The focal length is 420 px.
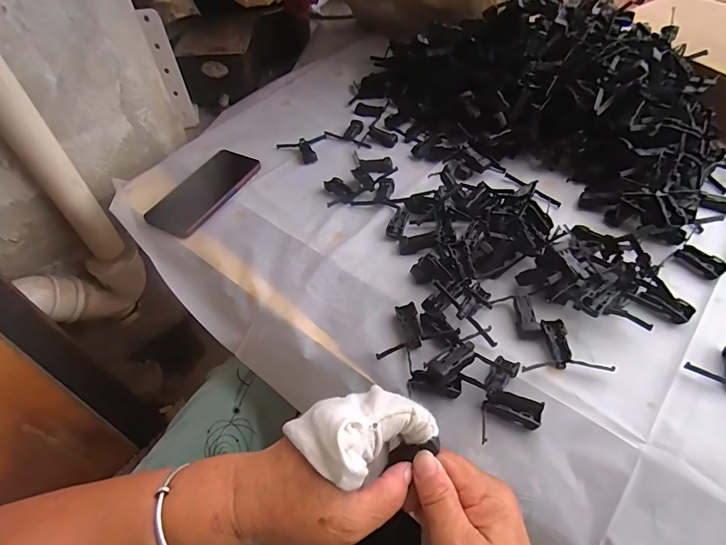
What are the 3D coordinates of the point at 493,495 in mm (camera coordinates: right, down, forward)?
(77, 132, 246)

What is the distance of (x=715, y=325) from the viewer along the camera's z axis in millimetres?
413

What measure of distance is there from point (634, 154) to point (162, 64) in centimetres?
68.5

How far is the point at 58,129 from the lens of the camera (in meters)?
0.578

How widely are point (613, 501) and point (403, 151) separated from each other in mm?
490

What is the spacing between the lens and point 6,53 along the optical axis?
0.498 meters

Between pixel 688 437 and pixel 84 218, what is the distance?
777 millimetres

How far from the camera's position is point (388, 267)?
486mm

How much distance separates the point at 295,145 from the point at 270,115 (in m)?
0.097

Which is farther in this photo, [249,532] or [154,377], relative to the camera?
[154,377]

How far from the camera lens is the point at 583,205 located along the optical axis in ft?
1.733

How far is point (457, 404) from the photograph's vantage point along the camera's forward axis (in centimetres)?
37.9

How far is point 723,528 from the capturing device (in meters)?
0.305

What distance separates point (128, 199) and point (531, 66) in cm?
57.4

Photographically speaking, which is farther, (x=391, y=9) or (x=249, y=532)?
(x=391, y=9)

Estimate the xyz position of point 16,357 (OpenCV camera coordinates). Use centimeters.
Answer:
(-48.1, 11.8, 57.7)

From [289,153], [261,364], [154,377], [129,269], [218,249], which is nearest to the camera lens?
[261,364]

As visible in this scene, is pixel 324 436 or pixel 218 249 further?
pixel 218 249

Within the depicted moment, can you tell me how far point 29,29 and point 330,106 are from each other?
1.314 feet

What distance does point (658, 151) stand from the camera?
0.492 meters

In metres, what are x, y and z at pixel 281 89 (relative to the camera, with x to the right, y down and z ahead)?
(-0.148, -0.331, 0.751)

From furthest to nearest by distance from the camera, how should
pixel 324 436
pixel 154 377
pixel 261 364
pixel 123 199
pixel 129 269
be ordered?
pixel 154 377 > pixel 129 269 > pixel 123 199 > pixel 261 364 > pixel 324 436

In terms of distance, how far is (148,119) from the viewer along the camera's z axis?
2.204 feet
